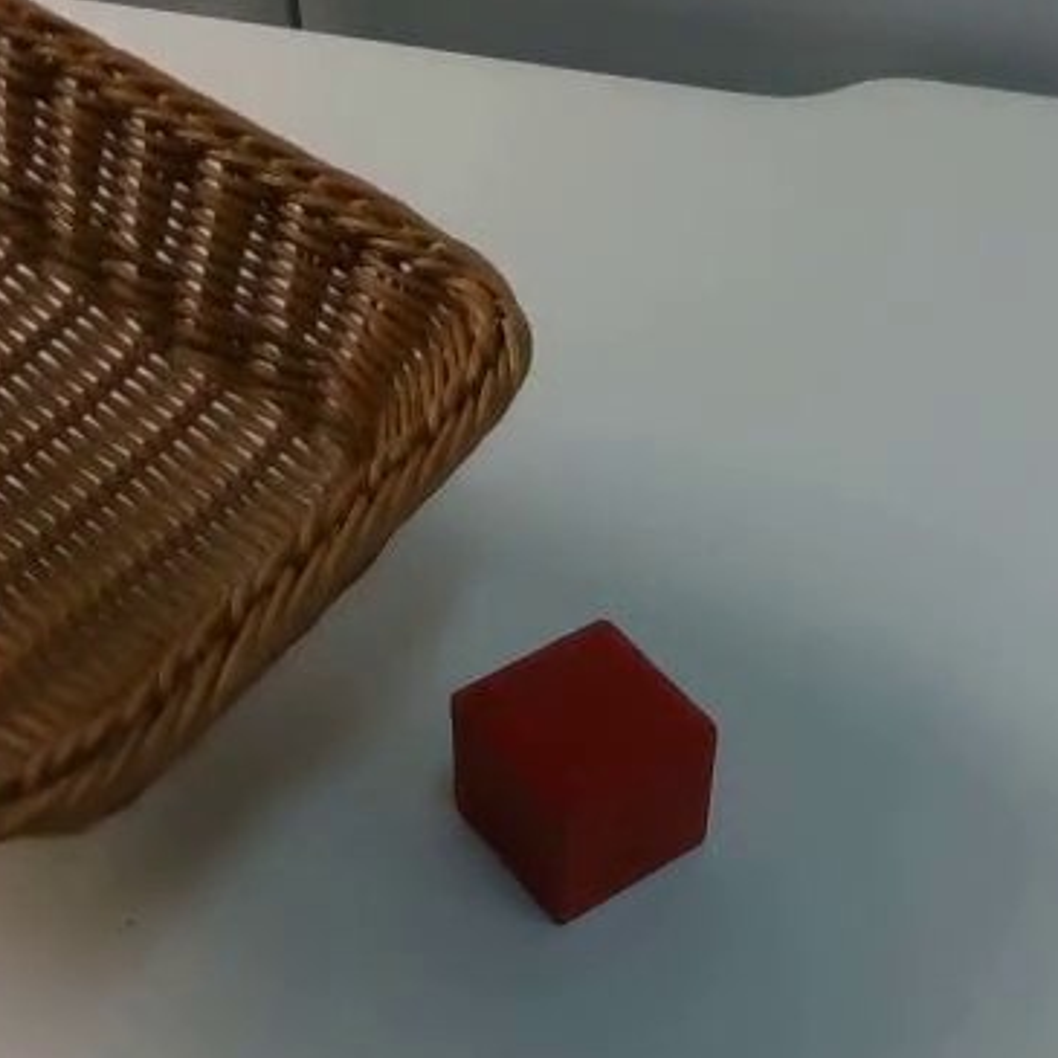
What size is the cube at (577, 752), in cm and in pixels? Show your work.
Actual size ~ 6.7 cm
Opposite edges: (522, 658), (648, 873)
Size in pixels = sqrt((648 - 522)**2 + (873 - 658)**2) = 249 px
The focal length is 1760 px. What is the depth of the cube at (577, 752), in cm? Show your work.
Depth = focal length * actual size / size in pixels = 1760 * 6.7 / 249 = 47.4 cm
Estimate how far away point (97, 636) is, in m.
0.487
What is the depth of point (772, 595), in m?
0.551
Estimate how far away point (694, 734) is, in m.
0.447
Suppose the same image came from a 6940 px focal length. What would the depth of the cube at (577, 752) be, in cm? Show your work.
Depth = focal length * actual size / size in pixels = 6940 * 6.7 / 249 = 186.7 cm
